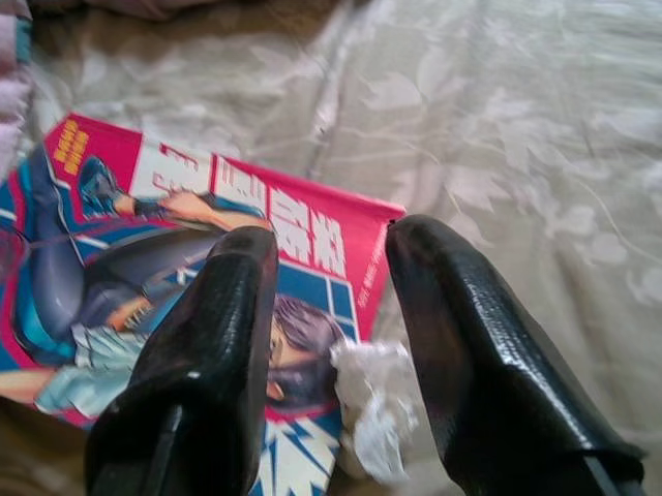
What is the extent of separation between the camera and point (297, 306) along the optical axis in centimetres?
19.4

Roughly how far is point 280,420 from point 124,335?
0.256 ft

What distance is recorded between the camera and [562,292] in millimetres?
216

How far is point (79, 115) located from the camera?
0.820 ft

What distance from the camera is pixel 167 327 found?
6.3 cm

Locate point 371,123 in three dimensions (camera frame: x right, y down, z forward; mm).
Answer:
(28, -78, 269)

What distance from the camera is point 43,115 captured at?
25.9cm

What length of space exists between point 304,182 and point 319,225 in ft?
0.098

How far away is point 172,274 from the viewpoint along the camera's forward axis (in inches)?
7.83

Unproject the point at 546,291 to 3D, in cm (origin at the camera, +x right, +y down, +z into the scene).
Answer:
(11.4, 2.5, 21.6)

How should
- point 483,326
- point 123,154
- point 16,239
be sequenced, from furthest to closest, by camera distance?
1. point 123,154
2. point 16,239
3. point 483,326

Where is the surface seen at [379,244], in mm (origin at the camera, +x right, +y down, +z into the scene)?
(26, 0, 213)

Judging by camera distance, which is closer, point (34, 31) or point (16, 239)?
point (16, 239)

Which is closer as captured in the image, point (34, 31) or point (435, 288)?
point (435, 288)

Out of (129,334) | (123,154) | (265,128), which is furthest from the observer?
(265,128)

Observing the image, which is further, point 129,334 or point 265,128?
point 265,128

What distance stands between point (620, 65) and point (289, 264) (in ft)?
0.968

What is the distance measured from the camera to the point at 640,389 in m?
0.193

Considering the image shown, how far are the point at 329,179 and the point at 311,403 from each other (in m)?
0.127

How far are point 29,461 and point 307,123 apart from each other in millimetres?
221

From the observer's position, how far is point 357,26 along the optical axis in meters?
0.316

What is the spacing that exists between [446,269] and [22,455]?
19.5 centimetres

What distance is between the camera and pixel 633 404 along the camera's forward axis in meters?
0.190
